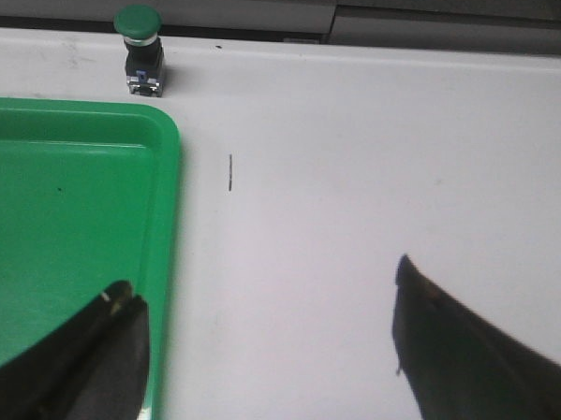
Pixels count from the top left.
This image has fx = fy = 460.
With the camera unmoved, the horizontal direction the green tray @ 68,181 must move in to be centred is right.
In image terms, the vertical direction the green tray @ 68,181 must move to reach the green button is up.
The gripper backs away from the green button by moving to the right.
